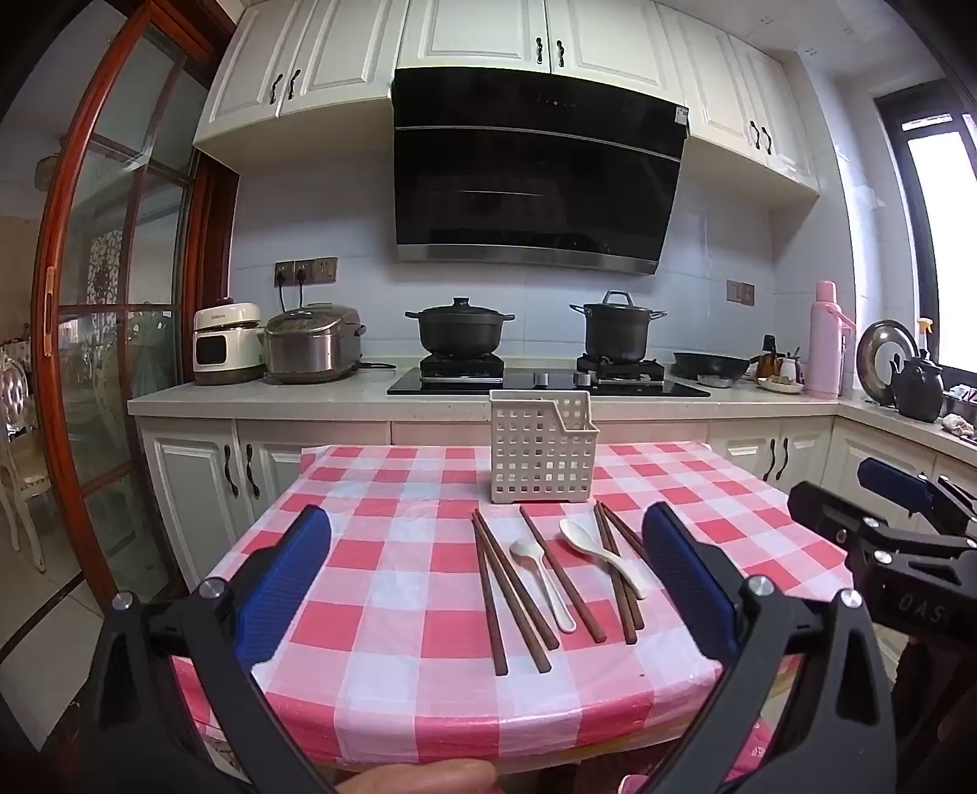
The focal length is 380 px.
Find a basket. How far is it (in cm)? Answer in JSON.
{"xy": [544, 439], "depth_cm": 49.1}
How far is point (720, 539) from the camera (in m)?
0.382
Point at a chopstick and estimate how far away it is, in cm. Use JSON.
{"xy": [578, 602], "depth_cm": 30.1}
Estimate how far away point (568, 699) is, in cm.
19.8
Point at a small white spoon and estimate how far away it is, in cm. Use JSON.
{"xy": [524, 547], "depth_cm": 37.4}
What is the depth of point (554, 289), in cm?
128.9
